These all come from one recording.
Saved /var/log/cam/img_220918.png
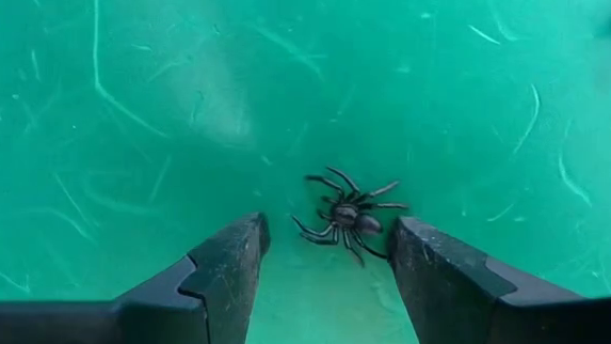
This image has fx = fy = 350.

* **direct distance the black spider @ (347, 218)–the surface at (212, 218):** 4.0 cm.
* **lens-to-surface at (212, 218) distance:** 10.5 cm.
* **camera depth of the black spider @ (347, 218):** 9.9 cm.
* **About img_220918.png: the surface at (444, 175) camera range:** 9.9 cm.
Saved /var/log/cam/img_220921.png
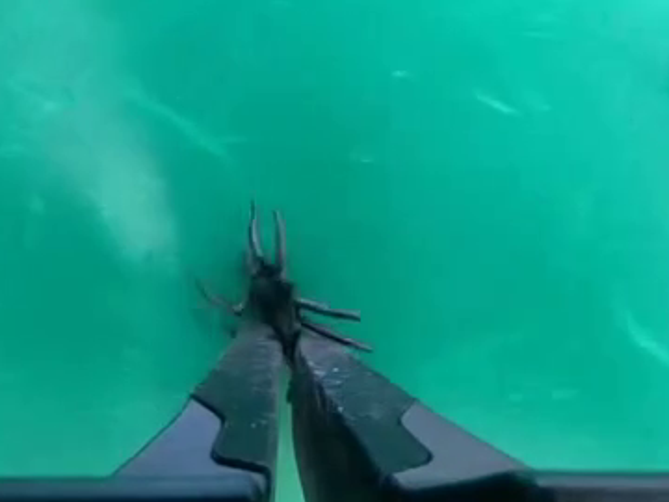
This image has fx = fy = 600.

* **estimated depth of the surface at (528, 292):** 11.6 cm.
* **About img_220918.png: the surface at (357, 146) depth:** 9.8 cm.
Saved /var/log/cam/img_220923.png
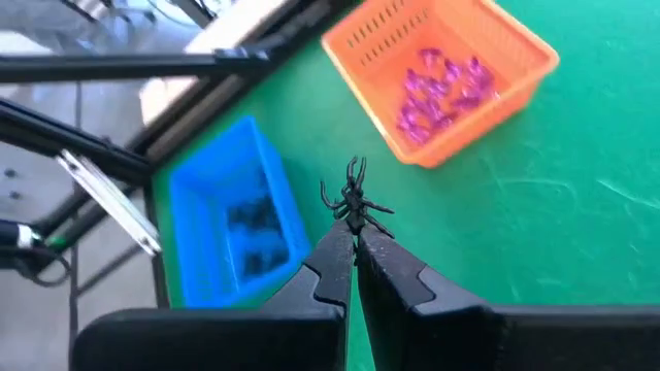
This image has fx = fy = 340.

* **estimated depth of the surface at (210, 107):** 41.8 cm.
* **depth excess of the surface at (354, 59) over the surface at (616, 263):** 11.7 cm.
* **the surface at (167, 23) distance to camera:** 239.6 cm.
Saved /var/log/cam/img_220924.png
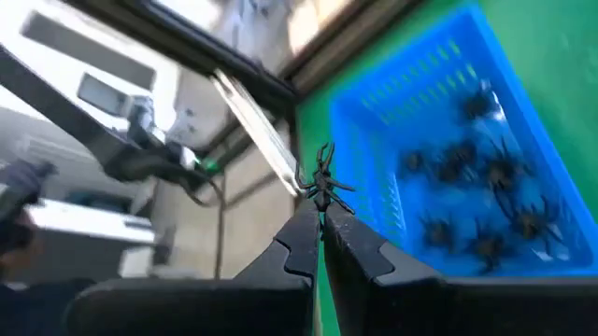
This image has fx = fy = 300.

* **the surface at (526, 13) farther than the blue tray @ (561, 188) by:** 9.0 cm.
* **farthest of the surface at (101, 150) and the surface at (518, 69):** The surface at (101, 150).
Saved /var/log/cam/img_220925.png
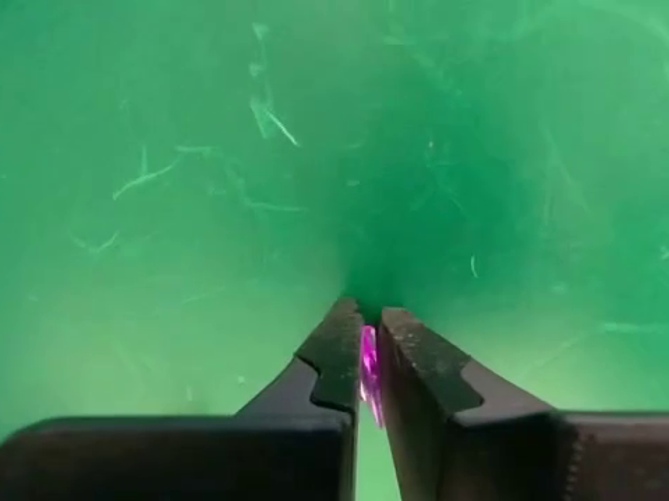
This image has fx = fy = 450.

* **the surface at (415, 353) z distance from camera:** 7.7 cm.
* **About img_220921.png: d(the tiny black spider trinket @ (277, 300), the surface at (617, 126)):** 6.6 cm.
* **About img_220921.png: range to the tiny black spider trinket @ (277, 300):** 11.1 cm.
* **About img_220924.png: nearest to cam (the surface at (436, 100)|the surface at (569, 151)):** The surface at (569, 151).
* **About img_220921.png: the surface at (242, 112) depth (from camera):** 10.6 cm.
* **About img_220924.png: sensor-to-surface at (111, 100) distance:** 313.8 cm.
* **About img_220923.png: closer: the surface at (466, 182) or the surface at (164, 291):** The surface at (466, 182).
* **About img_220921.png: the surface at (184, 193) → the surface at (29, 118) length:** 3.1 cm.
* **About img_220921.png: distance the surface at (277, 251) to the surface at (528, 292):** 4.6 cm.
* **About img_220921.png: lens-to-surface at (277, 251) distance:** 11.1 cm.
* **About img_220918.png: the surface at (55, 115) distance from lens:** 9.9 cm.
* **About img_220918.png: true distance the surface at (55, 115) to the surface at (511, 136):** 12.8 cm.
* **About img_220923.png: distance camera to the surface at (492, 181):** 24.9 cm.
